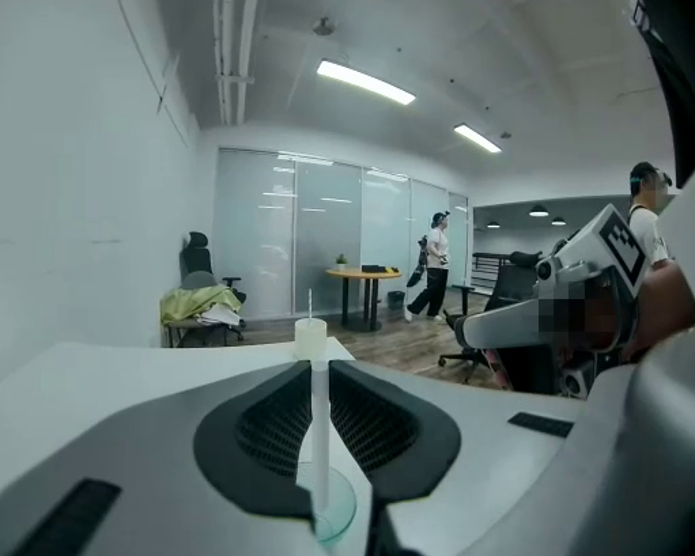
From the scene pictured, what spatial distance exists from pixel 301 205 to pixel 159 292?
75.21 inches

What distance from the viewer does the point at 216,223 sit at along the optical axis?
6.730 ft

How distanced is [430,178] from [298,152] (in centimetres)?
253.6

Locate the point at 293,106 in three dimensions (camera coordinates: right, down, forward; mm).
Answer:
(-679, -2368, 2218)

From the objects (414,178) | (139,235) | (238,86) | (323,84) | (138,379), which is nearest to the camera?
(138,379)

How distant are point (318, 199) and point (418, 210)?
1.869 metres

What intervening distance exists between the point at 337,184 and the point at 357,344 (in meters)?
2.122

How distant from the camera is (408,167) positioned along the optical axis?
3.290 metres

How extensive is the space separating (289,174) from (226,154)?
83.9 centimetres

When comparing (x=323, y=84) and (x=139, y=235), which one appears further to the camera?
(x=323, y=84)

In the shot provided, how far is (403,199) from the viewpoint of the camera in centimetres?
331.1

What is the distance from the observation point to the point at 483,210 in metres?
4.515

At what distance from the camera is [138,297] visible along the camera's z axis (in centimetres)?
84.8

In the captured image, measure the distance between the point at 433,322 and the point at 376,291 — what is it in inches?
41.88

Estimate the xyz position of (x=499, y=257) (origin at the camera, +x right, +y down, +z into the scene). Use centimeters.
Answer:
(356.1, -41.8, 433.0)

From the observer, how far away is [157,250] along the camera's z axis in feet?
3.589

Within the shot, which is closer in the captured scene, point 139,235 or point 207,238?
point 139,235

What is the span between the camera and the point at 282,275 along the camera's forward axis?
251.8 cm

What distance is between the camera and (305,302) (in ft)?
8.870

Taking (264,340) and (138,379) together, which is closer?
(138,379)

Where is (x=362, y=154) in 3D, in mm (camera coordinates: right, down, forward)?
(273, -1879, 2836)

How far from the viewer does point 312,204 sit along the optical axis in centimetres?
258.6

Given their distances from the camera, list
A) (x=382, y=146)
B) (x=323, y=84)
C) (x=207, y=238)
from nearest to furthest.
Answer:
1. (x=207, y=238)
2. (x=323, y=84)
3. (x=382, y=146)
